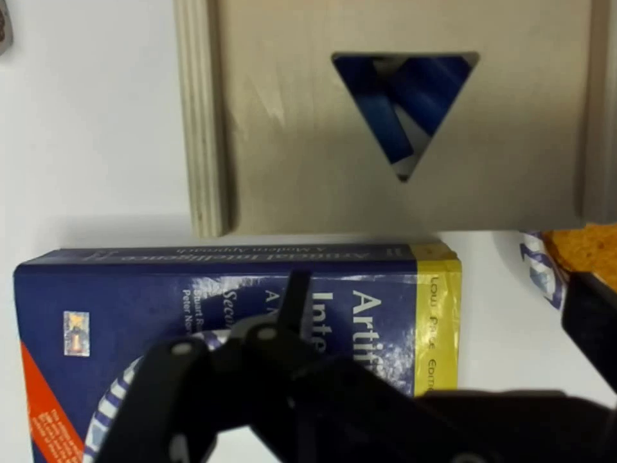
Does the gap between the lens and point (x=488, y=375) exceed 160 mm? Yep.
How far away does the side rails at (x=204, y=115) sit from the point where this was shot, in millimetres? 151
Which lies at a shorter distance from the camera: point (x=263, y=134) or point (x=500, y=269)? point (x=263, y=134)
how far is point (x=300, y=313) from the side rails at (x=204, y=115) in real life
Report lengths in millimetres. 70
